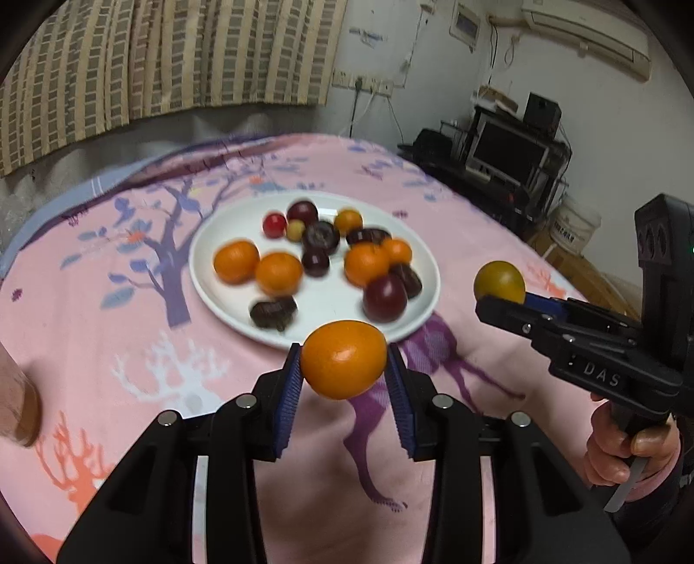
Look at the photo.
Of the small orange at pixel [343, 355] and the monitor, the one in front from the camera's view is the small orange.
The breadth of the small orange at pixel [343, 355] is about 4 centimetres.
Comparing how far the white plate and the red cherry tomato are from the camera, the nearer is the white plate.
